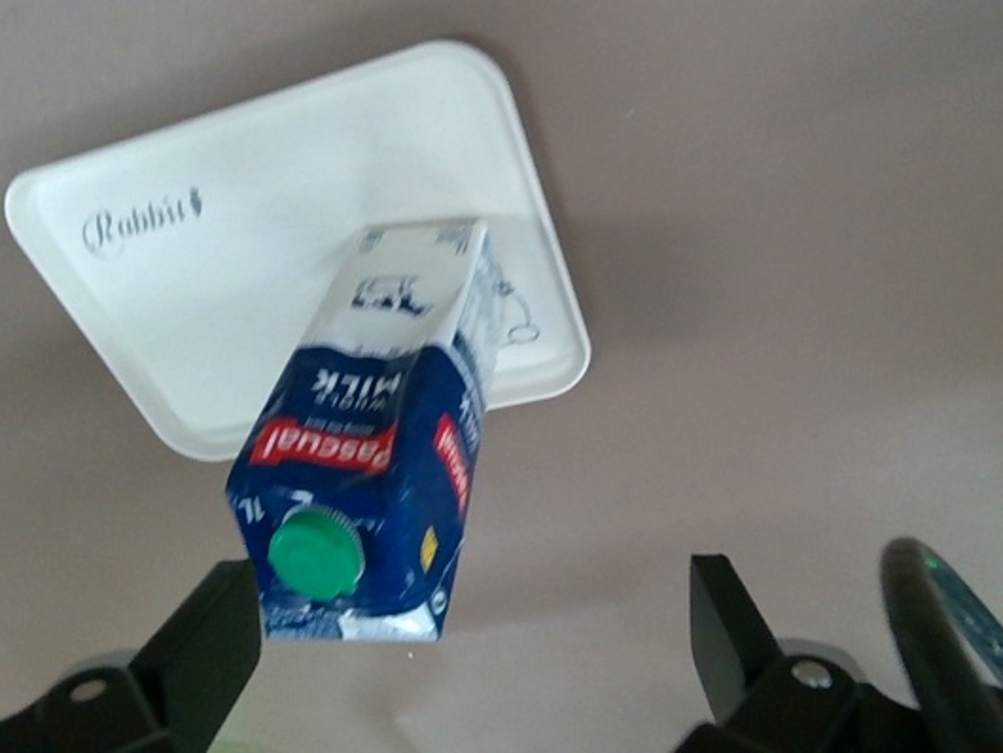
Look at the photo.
[request] check: width of the green cap < 5cm? Answer yes or no.
[reply] Yes.
[request] Can you tell how far the green cap is from the camera? Answer in a sentence.
[reply] The range from the camera to the green cap is 24.7cm.
